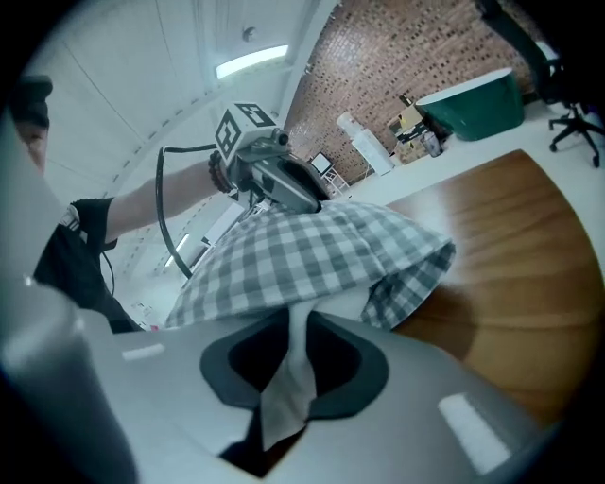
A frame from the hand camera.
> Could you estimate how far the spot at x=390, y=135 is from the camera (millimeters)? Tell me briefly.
The camera sees the spot at x=390, y=135 at a depth of 1827 millimeters.
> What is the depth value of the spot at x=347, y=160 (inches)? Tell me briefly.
The camera sees the spot at x=347, y=160 at a depth of 110.7 inches.
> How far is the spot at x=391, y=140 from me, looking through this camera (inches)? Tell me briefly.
The depth of the spot at x=391, y=140 is 74.0 inches.
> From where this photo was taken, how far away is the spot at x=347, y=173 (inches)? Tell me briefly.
Measured from the camera, the spot at x=347, y=173 is 122.4 inches away.
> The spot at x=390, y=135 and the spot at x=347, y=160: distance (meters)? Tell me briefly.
Straight-line distance, the spot at x=390, y=135 to the spot at x=347, y=160: 1.091 meters.
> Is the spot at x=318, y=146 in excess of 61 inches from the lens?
Yes.
